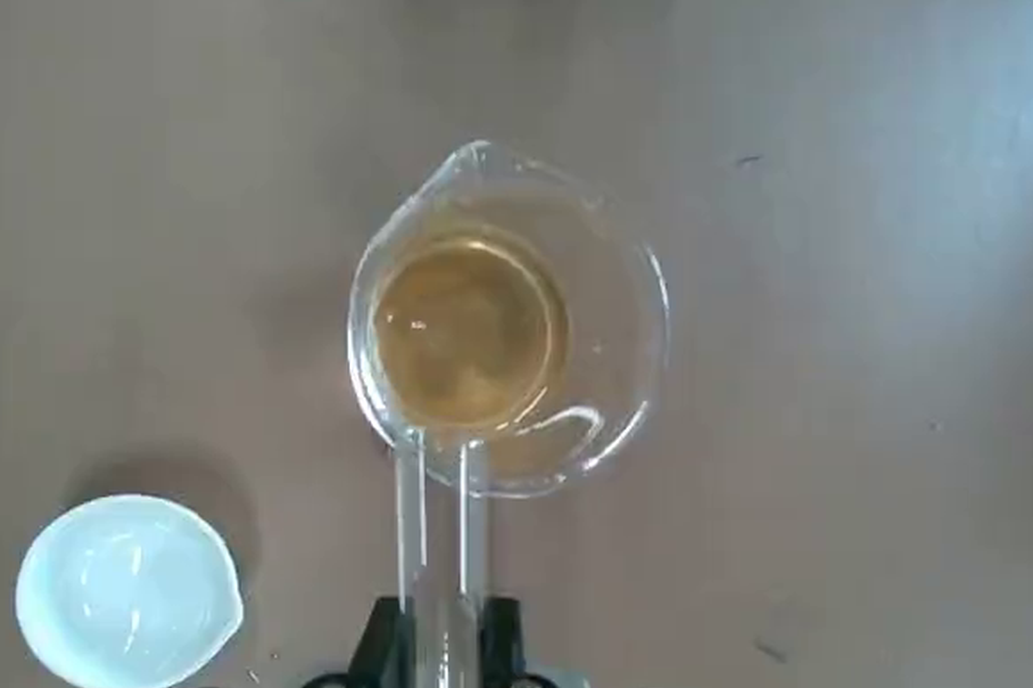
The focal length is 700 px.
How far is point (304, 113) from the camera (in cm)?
24.0
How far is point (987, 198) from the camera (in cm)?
29.9
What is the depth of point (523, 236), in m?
0.245
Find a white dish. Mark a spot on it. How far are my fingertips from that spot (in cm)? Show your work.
Where the fingertips would meet: pixel (449, 635), depth ≈ 15.6 cm
White dish: pixel (127, 592), depth ≈ 22.5 cm
Ahead = object depth - fingertip depth = 22.5 - 15.6 = 6.9 cm
Right of the fingertips ≈ -10.9 cm
Down from the fingertips ≈ 0.9 cm
Distance = √(ahead² + right² + down²) = √(6.9² + (-10.9)² + 0.9²) = 12.9 cm
